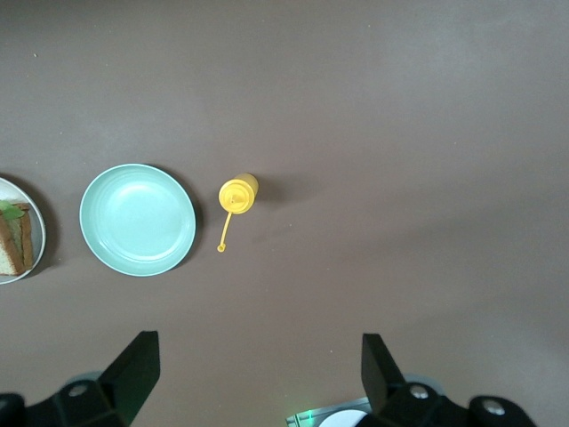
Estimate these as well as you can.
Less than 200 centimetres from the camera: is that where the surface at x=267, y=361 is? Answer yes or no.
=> Yes
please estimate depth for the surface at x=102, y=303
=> Approximately 64.7 centimetres
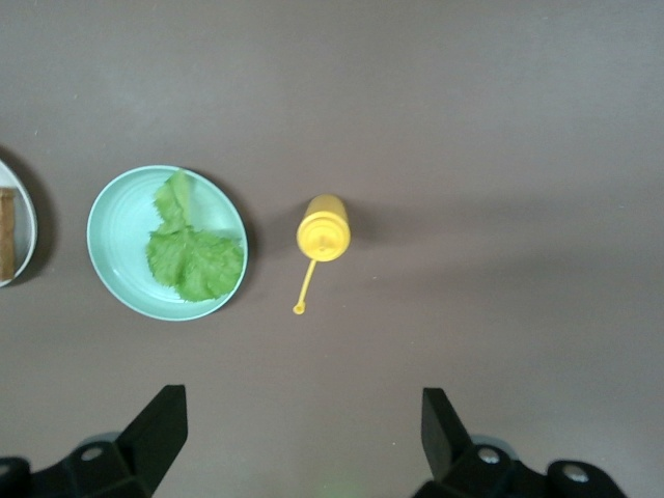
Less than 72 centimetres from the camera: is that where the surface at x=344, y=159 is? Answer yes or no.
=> Yes
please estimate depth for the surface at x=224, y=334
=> Approximately 55.6 centimetres
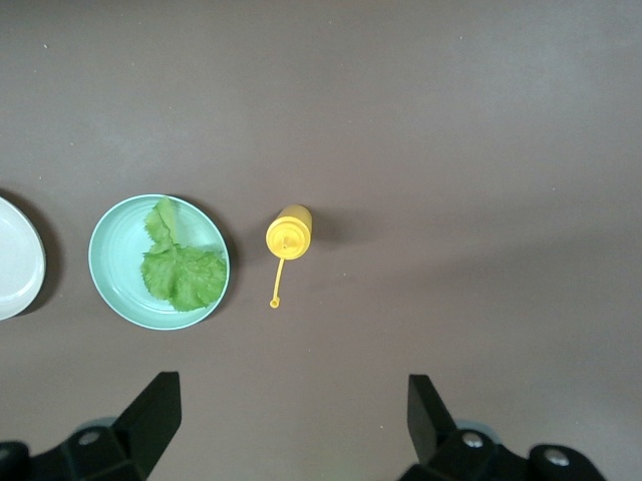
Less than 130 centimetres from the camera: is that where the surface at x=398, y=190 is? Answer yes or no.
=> Yes
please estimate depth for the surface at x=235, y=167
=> Approximately 54.4 centimetres
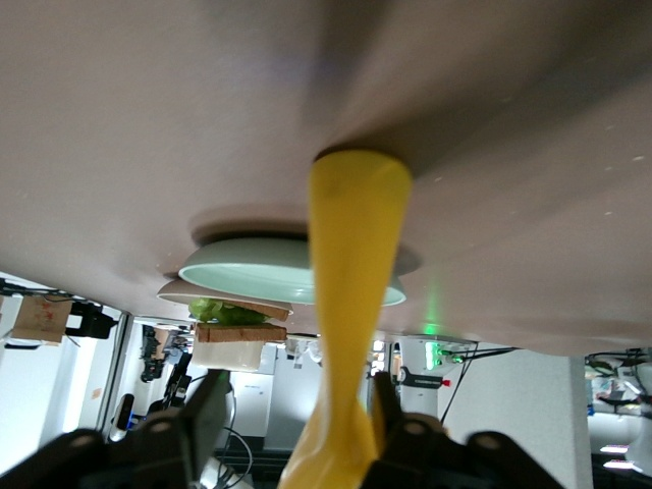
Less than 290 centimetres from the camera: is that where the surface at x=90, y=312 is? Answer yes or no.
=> Yes
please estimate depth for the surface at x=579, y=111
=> Approximately 11.7 centimetres
